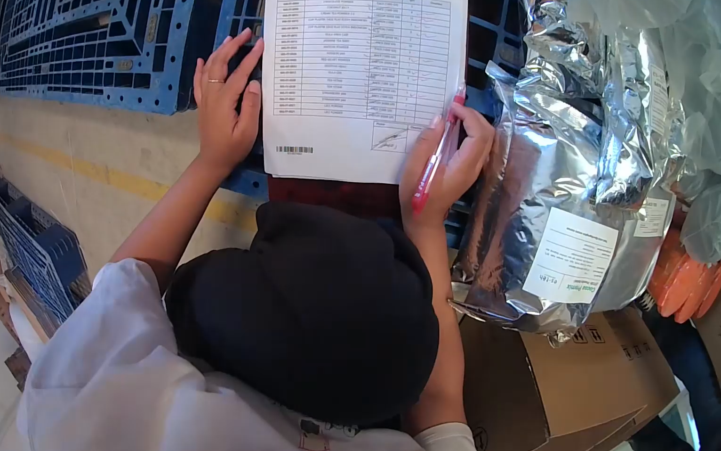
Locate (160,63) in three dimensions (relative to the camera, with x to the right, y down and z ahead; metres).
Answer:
(-0.267, -0.216, 0.276)

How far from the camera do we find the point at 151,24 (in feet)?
0.808

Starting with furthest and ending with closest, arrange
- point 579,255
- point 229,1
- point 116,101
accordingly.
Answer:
point 116,101
point 229,1
point 579,255

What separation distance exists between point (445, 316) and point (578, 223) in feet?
0.562

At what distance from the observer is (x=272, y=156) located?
31.7cm

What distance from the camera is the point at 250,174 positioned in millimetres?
340

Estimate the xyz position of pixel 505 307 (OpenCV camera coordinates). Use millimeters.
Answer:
(144, 83, 254)

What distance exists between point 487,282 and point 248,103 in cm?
30.9

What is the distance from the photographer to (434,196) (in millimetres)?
266

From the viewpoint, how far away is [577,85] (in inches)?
8.91

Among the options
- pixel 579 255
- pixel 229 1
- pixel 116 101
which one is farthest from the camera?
pixel 116 101

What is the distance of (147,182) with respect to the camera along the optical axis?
531 mm

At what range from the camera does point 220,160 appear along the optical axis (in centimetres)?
28.1

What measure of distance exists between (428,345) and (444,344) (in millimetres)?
21

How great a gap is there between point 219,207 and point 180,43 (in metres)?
0.358

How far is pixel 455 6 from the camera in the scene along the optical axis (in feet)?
0.741

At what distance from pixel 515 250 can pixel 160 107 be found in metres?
0.464

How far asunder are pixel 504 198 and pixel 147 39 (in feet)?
1.610

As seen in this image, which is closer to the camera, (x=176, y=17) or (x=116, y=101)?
(x=176, y=17)

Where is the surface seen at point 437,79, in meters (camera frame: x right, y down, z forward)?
(0.084, -0.150, 0.269)

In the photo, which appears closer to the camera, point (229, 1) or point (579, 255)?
point (579, 255)

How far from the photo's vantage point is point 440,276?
0.309 metres
